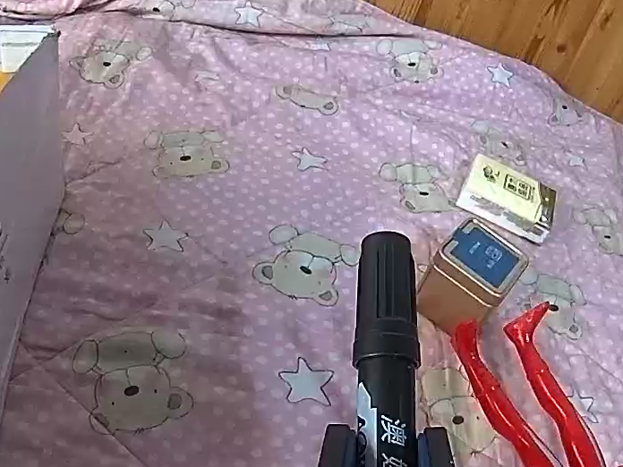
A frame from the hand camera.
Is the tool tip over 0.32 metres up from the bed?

No.

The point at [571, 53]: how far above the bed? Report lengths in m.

0.065

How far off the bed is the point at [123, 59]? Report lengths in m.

0.020

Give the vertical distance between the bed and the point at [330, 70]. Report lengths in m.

0.015

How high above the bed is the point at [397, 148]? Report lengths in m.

0.000

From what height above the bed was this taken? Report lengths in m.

0.255

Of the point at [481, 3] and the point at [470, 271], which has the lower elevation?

point at [470, 271]

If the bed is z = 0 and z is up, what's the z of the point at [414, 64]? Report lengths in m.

0.026

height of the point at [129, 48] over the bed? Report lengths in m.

0.023

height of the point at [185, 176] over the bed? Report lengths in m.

0.000

